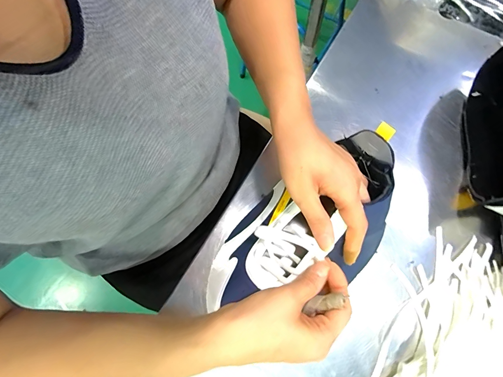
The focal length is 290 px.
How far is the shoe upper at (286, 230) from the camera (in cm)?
32.4
